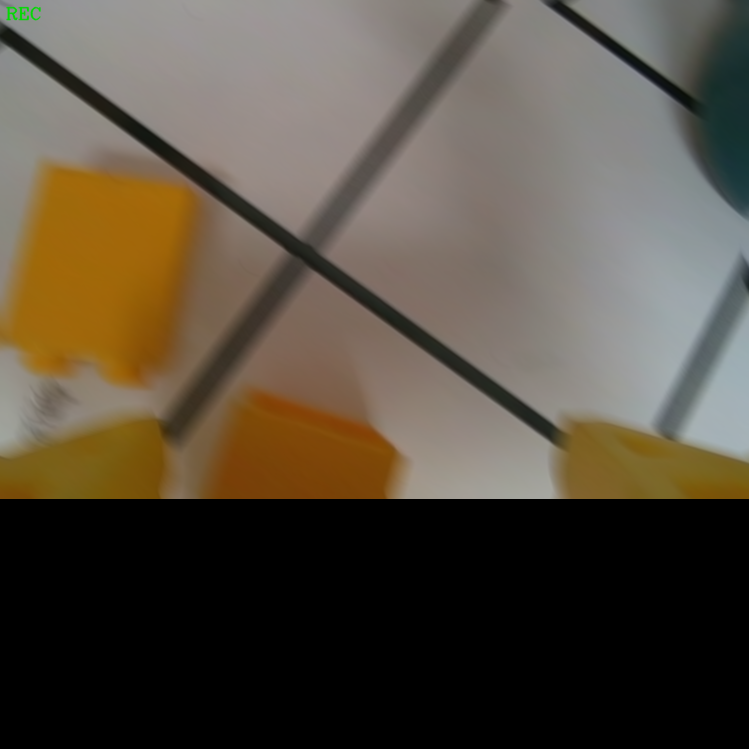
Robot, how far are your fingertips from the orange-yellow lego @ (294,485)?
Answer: About 0.015 m
